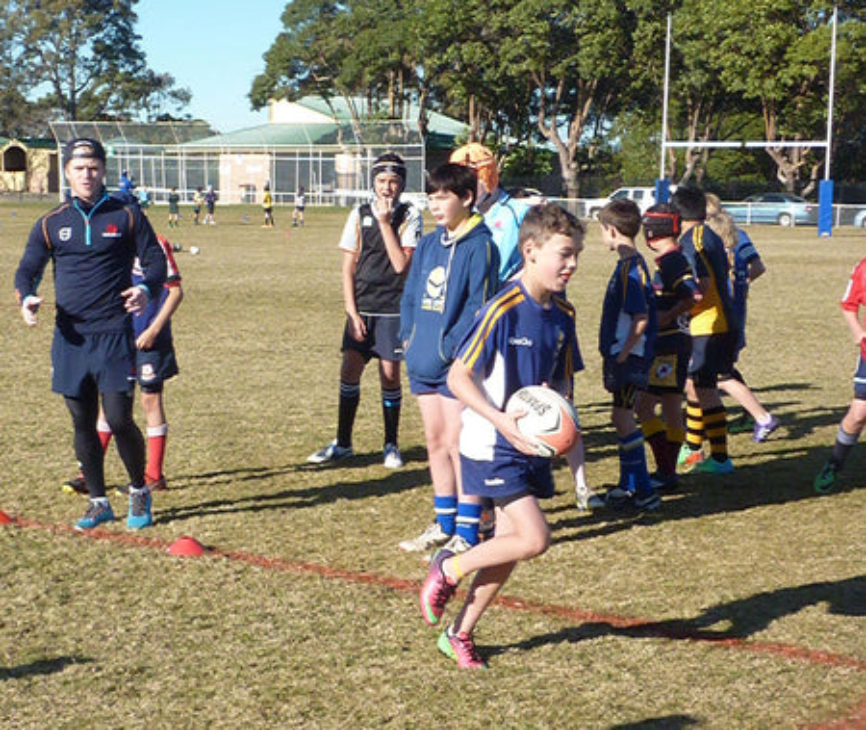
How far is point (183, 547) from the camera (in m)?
6.418
